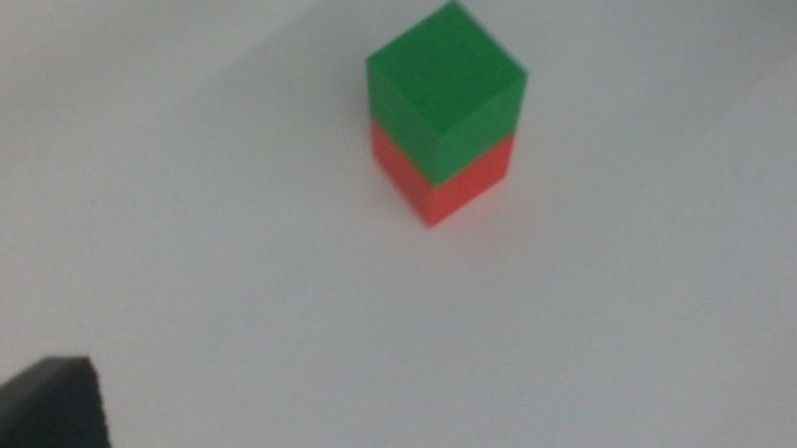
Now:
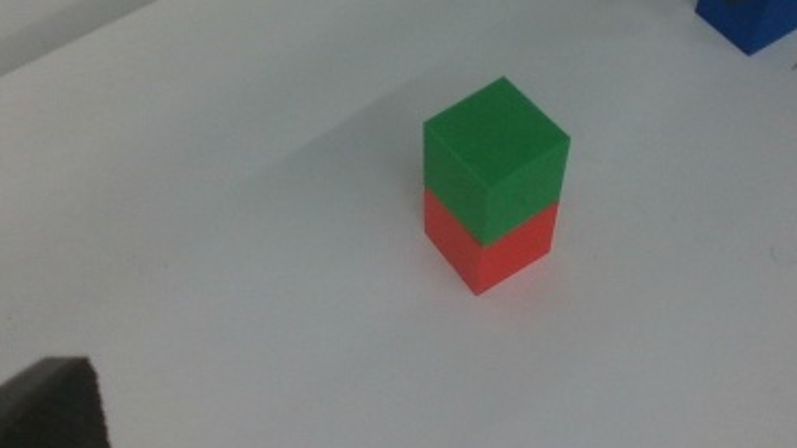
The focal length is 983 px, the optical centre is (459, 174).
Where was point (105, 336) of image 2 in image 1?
[32, 285]
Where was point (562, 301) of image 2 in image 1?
[522, 230]
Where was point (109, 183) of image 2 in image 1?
[26, 109]
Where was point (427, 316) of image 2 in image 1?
[379, 252]
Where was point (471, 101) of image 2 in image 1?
[417, 31]
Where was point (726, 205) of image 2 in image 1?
[695, 117]
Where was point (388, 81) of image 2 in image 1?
out of view
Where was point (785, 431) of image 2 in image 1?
[749, 363]
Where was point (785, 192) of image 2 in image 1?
[758, 101]
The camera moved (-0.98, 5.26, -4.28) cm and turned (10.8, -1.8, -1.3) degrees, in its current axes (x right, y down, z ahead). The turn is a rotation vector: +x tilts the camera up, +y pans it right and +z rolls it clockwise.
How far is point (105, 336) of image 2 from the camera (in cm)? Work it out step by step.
In image 1: (32, 285)
Lens distortion: small
Without the rotation = (32, 285) rotated by (-10.8, 1.8, 1.3) degrees = (48, 466)
Parallax in y = 466 - 336 = 130 px
Pixels from centre = 466 - 174 = 292 px
Depth = (focal length * move down - pixels from centre * move ahead) / parallax = (983 * 5.26 - 292 * (-4.28)) / 130 = (5170.58 - (-1249.76)) / 130 = 6420.34 / 130 = 49.4 cm
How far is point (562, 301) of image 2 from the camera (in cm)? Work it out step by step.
In image 1: (522, 230)
Lens distortion: small
Without the rotation = (522, 230) rotated by (-10.8, 1.8, 1.3) degrees = (552, 422)
Parallax in y = 422 - 301 = 121 px
Pixels from centre = 422 - 174 = 248 px
Depth = (focal length * move down - pixels from centre * move ahead) / parallax = (983 * 5.26 - 248 * (-4.28)) / 121 = (5170.58 - (-1061.44)) / 121 = 6232.02 / 121 = 51.5 cm
